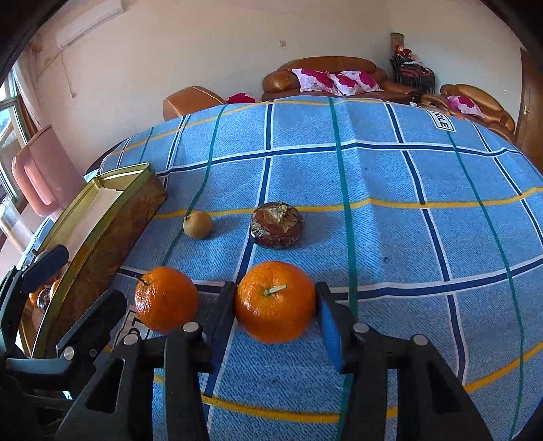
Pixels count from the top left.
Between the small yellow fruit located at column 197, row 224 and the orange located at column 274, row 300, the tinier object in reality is the small yellow fruit.
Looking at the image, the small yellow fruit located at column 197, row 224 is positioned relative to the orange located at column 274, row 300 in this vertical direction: up.
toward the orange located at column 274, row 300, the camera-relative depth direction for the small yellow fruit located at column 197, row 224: closer
